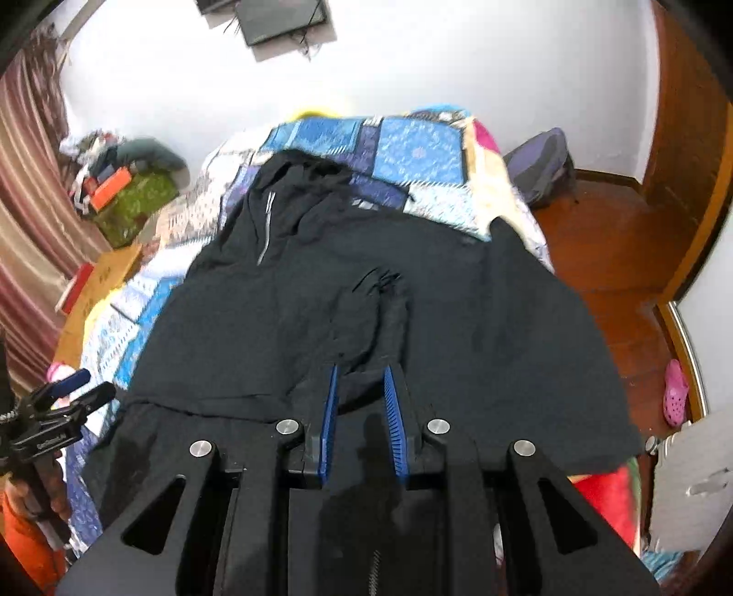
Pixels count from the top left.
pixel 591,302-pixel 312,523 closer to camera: pixel 312,523
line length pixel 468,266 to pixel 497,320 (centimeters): 7
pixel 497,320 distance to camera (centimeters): 18
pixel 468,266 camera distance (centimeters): 24
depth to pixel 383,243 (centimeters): 27
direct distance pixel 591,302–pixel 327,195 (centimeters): 99
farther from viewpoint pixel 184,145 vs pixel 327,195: pixel 184,145
